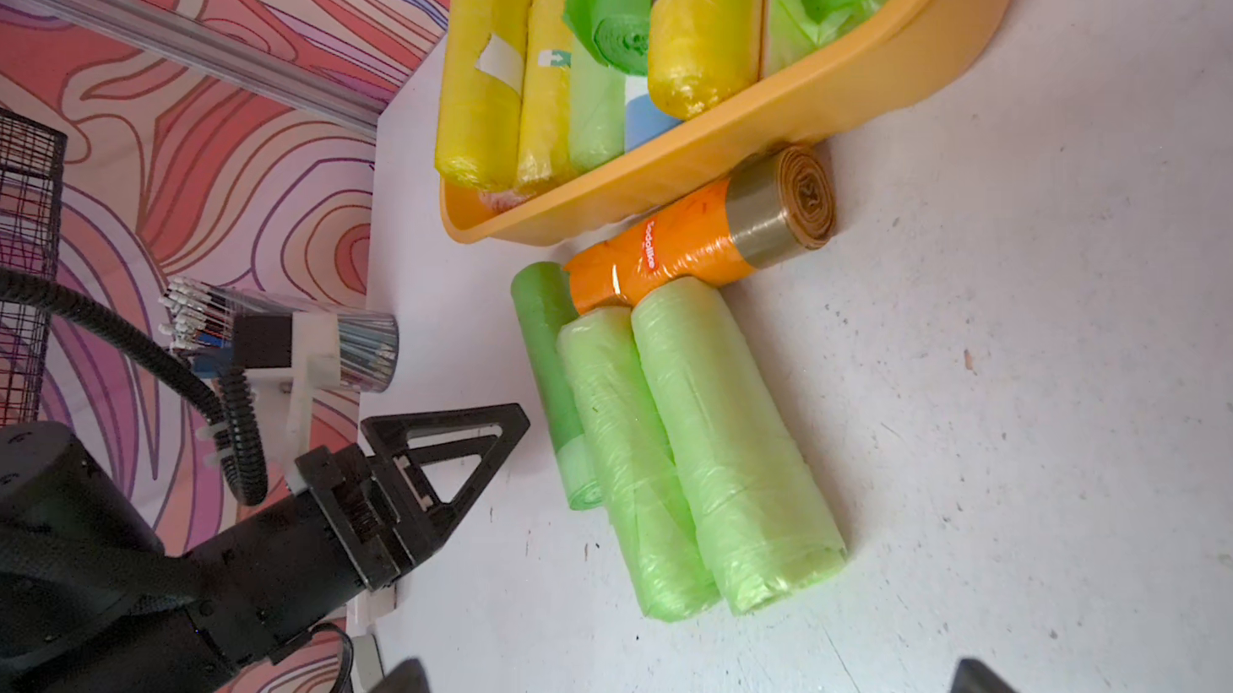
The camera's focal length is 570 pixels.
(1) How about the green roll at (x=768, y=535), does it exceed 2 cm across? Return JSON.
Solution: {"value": true}
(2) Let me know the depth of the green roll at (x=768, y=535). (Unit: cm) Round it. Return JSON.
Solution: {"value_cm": 22}
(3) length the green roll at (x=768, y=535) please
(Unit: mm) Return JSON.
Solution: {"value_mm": 137}
